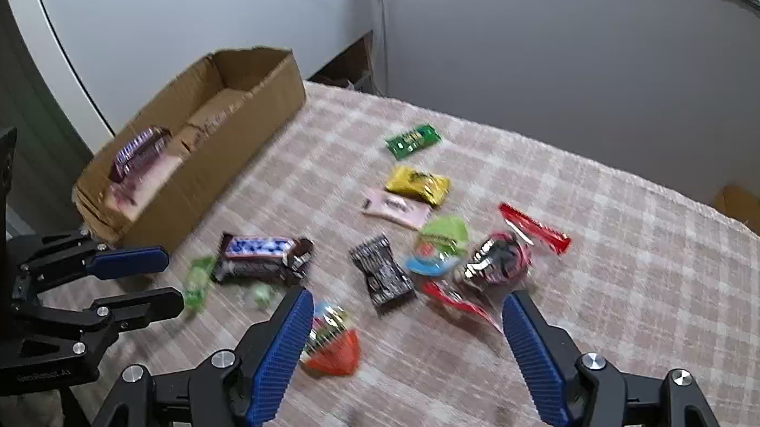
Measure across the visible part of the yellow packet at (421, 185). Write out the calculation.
True size ≈ 4.7 cm
Opposite edges: (391, 174), (446, 194)
Apparent size = √((446 - 391)² + (194 - 174)²) = 59 px
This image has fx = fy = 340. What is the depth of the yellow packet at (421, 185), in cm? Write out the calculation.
Depth = focal length · true size / apparent size = 340 · 4.7 / 59 = 27.1 cm
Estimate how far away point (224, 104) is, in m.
0.365
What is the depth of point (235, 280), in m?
0.222
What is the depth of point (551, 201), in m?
0.242
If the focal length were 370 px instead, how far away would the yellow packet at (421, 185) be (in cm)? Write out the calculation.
Depth = focal length · true size / apparent size = 370 · 4.7 / 59 = 29.5 cm
